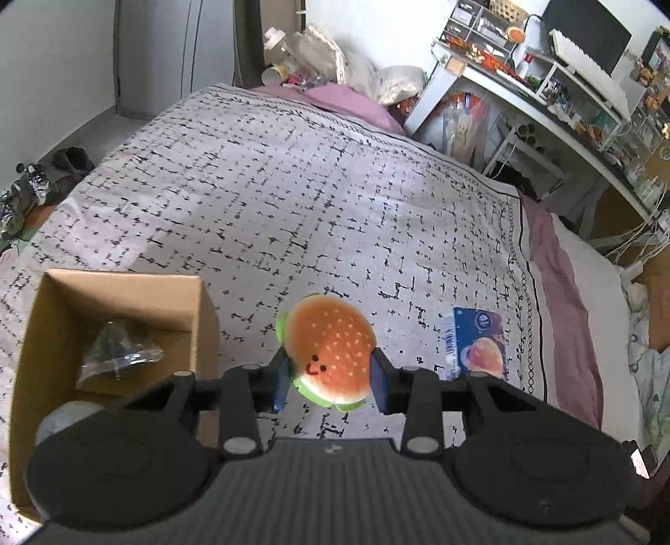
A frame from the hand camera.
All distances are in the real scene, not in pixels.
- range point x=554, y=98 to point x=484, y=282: 0.78 m
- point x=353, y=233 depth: 0.40 m
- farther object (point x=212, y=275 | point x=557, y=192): Point x=557, y=192
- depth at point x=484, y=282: 0.42 m
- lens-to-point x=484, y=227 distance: 0.50 m
